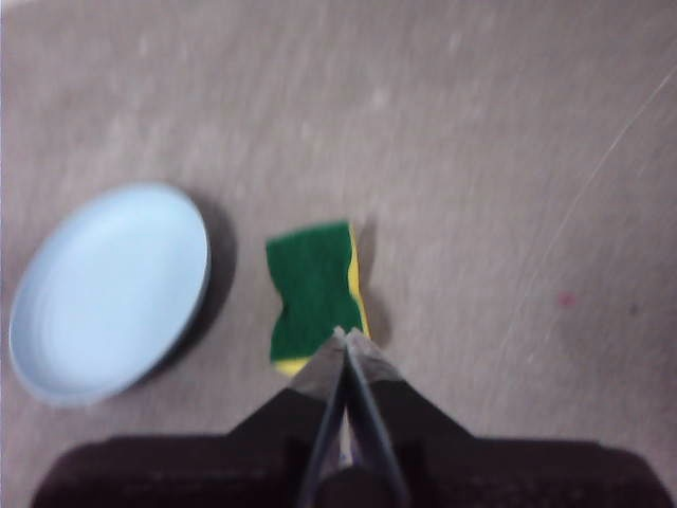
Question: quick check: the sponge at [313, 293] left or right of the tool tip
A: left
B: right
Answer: A: left

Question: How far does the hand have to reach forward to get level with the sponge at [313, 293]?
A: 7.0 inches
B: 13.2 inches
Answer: A: 7.0 inches

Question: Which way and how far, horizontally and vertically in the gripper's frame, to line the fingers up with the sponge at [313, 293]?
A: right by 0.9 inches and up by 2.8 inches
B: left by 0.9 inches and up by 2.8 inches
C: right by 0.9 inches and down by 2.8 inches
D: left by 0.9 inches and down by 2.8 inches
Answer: D: left by 0.9 inches and down by 2.8 inches

